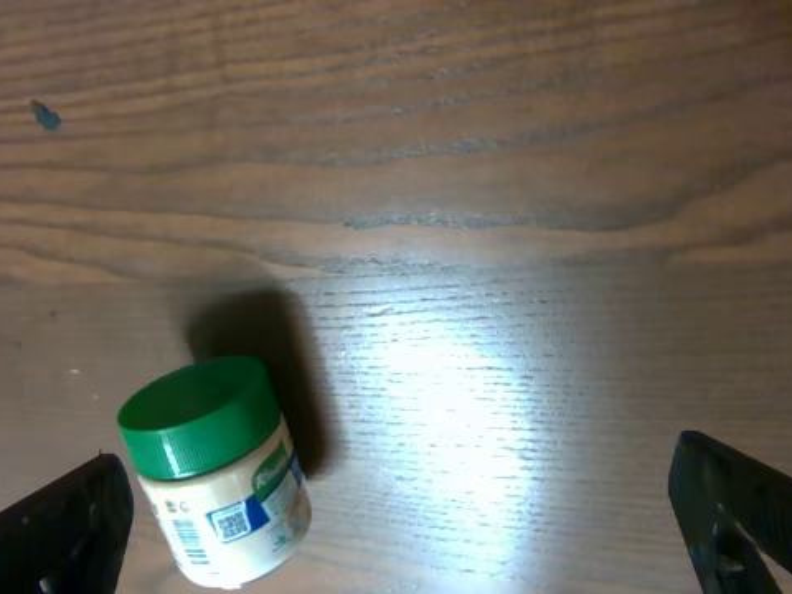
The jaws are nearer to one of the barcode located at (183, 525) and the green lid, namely the green lid.
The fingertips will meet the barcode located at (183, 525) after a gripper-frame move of 83 mm to the left, 105 mm down and 86 mm forward.
